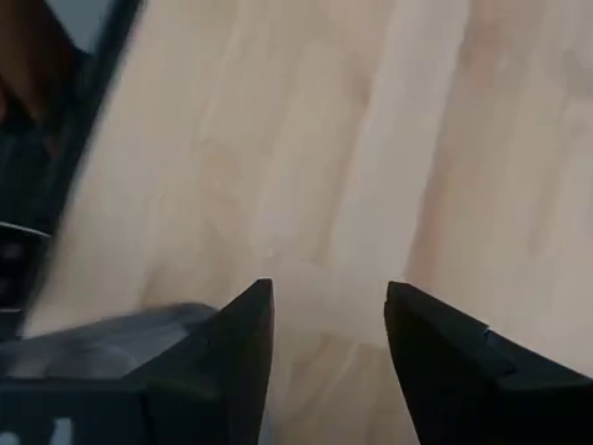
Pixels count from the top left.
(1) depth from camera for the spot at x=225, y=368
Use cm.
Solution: 6.0 cm
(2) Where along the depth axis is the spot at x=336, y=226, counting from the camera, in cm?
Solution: 22.2 cm
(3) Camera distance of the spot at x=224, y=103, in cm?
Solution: 23.3 cm
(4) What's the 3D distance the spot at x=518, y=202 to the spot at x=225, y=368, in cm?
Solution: 21.8 cm
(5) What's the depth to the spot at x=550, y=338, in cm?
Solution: 21.5 cm
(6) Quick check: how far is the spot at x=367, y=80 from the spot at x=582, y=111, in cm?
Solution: 12.8 cm
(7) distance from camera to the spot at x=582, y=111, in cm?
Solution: 23.4 cm
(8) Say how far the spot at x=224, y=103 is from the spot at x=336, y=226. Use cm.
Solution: 9.7 cm
